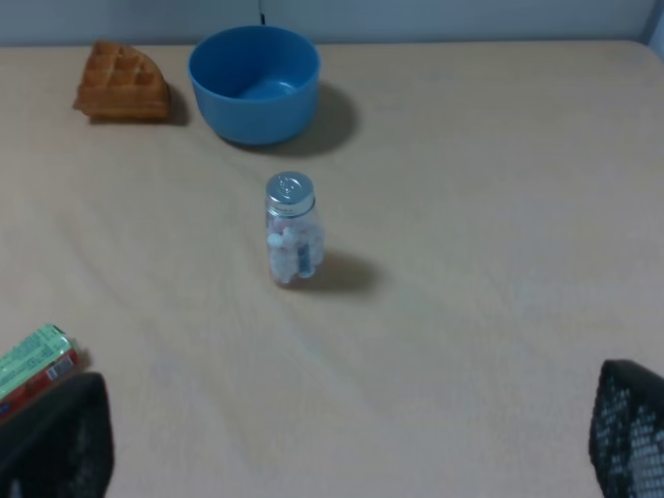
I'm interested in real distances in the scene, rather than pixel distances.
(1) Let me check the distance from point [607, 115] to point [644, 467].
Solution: Around 22.7 inches.
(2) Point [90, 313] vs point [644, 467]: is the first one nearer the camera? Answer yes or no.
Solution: No.
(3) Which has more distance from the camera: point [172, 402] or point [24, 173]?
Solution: Point [24, 173].
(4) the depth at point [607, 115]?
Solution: Around 24.6 inches.
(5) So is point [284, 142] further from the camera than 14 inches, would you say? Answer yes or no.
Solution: Yes.
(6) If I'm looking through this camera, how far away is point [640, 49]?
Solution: Around 28.0 inches.
